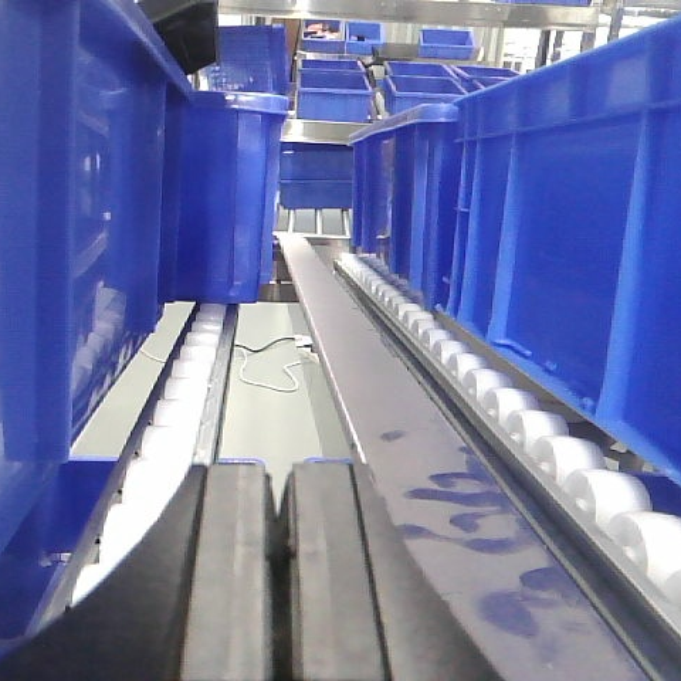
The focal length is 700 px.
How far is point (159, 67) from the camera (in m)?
0.366
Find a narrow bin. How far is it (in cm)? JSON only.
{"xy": [230, 172], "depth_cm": 56.5}
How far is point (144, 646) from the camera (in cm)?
6.5
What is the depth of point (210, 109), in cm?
53.7
